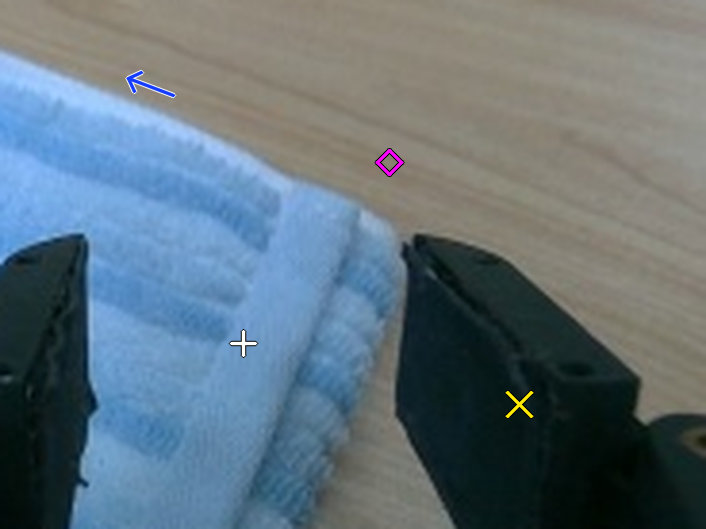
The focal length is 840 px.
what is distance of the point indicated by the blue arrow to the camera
~17.2 cm.
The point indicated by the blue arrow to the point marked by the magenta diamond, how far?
~5.7 cm.
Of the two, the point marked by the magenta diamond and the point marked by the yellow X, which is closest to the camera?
The point marked by the yellow X.
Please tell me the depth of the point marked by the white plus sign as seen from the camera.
~12.5 cm.
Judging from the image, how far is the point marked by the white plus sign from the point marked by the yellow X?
~5.5 cm.
